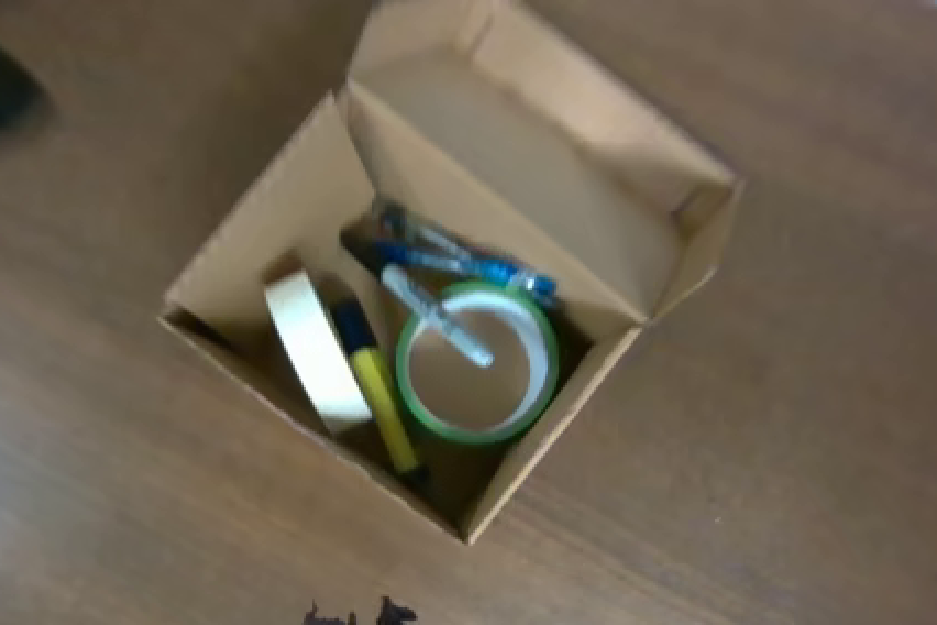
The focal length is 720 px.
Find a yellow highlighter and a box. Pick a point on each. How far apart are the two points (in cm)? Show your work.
Yellow highlighter: pixel (379, 375), depth ≈ 42.0 cm
Box: pixel (476, 124), depth ≈ 40.2 cm
Difference in the image plane ≈ 15.1 cm
Depth difference = 42.0 - 40.2 = 1.8 cm
Total distance = √(difference in the image plane² + depth difference²) = √(15.1² + 1.8²) = 15.2 cm
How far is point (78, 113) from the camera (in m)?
0.47
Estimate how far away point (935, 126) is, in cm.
44.5
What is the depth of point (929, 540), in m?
0.43
